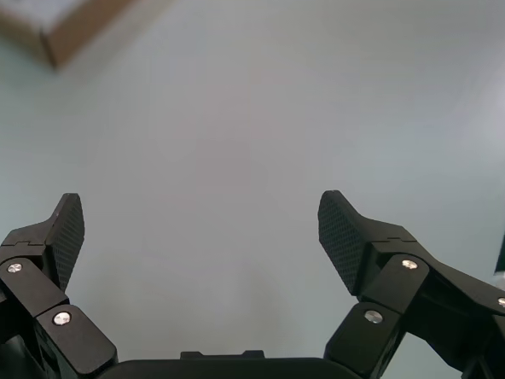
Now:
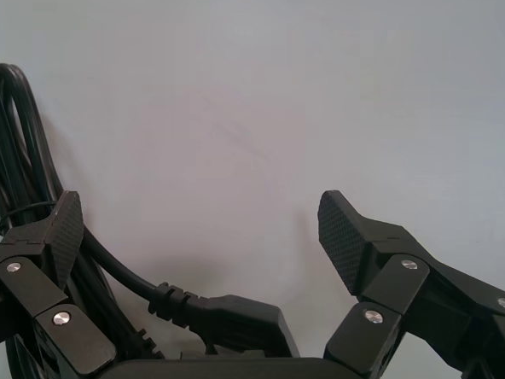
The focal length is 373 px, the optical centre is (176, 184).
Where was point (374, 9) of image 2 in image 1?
[228, 165]
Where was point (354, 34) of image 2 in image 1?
[218, 189]
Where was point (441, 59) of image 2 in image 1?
[277, 196]
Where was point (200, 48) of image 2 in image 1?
[114, 225]
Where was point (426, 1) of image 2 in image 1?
[261, 151]
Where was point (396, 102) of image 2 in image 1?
[253, 238]
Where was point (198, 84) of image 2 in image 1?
[118, 257]
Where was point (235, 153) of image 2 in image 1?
[154, 306]
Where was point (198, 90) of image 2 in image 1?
[119, 261]
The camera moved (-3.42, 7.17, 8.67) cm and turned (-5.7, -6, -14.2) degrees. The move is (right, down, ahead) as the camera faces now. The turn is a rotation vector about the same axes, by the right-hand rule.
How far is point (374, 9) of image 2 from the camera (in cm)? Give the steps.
Same point in image 1: (228, 165)
Lens distortion: small
Corrected for the turn = (228, 165) rotated by (5.7, 6, 14.2) degrees = (277, 146)
Parallax in y = 146 - 9 = 137 px
Pixels from centre = 146 - 184 = -38 px
Depth = (focal length · move down - pixels from centre · move ahead) / parallax = (373 · 7.17 - (-38) · 8.67) / 137 = (2674.41 - (-329.46)) / 137 = 3003.87 / 137 = 21.9 cm
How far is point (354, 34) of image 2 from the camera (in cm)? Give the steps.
Same point in image 1: (218, 189)
Lens distortion: small
Corrected for the turn = (218, 189) rotated by (5.7, 6, 14.2) degrees = (260, 167)
Parallax in y = 167 - 34 = 133 px
Pixels from centre = 167 - 184 = -17 px
Depth = (focal length · move down - pixels from centre · move ahead) / parallax = (373 · 7.17 - (-17) · 8.67) / 133 = (2674.41 - (-147.39)) / 133 = 2821.8 / 133 = 21.2 cm
